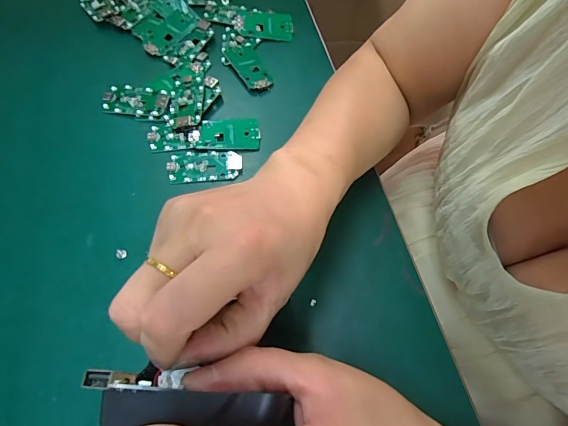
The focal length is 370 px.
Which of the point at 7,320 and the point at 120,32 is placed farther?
the point at 120,32

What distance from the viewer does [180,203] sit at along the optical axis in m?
0.16

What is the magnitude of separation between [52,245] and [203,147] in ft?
0.47

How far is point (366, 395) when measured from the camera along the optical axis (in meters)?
0.14

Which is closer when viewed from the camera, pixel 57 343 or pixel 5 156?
pixel 57 343

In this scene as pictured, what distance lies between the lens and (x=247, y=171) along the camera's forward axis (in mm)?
337

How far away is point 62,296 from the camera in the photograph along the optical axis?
0.29 m

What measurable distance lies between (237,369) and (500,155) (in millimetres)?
176

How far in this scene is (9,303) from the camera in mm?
285

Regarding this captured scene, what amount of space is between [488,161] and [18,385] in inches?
13.17

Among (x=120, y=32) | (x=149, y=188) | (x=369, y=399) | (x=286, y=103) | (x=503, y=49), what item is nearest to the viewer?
(x=369, y=399)

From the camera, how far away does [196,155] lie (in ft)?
1.12

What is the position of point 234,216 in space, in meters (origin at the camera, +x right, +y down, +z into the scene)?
(-0.020, 0.001, 0.153)

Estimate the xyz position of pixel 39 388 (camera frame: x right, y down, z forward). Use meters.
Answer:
(-0.163, 0.118, 0.262)

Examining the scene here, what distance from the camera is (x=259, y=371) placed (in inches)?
5.86

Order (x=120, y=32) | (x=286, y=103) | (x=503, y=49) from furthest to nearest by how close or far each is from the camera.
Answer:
(x=120, y=32), (x=286, y=103), (x=503, y=49)

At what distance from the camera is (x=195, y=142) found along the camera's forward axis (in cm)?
34.6

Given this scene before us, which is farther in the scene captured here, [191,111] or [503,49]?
[191,111]

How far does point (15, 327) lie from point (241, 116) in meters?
0.25

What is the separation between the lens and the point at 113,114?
36.5 cm

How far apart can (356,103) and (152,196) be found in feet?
0.61

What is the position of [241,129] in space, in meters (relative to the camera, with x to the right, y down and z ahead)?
(-0.039, -0.079, 0.350)

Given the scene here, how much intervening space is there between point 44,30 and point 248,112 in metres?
0.25
